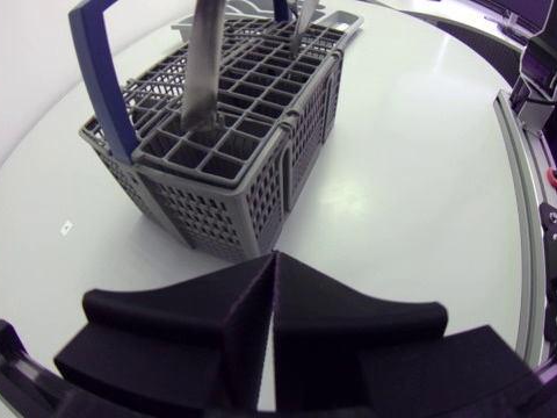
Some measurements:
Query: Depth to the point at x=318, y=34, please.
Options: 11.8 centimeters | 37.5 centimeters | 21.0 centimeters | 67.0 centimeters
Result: 21.0 centimeters
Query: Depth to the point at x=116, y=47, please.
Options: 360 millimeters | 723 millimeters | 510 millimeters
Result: 510 millimeters
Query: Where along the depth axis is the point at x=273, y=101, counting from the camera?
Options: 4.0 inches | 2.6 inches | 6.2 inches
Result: 6.2 inches
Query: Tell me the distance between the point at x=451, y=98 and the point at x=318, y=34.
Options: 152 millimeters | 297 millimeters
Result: 297 millimeters
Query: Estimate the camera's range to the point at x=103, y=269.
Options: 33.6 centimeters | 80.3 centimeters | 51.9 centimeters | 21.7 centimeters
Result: 21.7 centimeters
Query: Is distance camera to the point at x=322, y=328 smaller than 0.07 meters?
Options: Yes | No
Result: Yes
